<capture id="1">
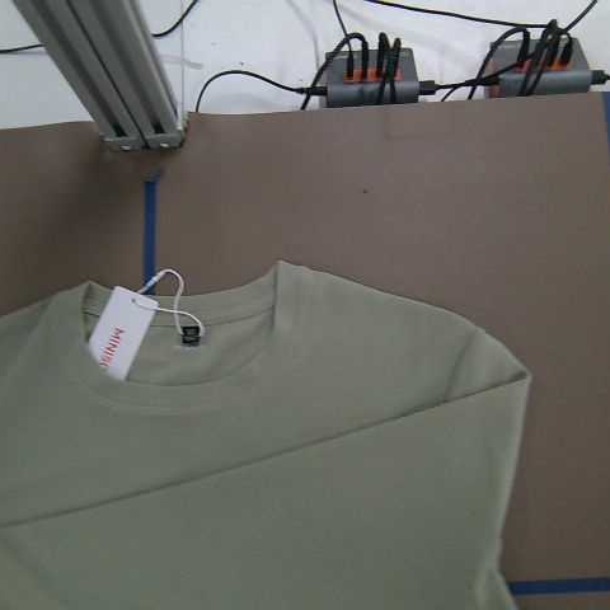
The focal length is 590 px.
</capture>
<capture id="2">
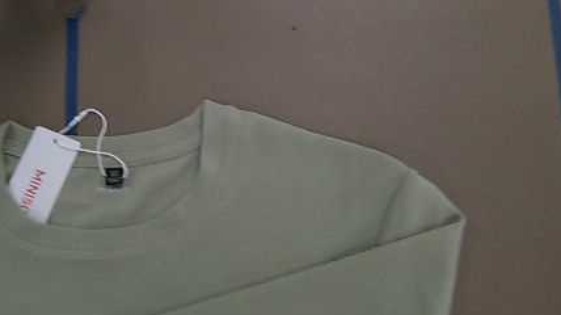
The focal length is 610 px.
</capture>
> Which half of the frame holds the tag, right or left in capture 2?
Left.
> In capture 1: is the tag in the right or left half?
Left.
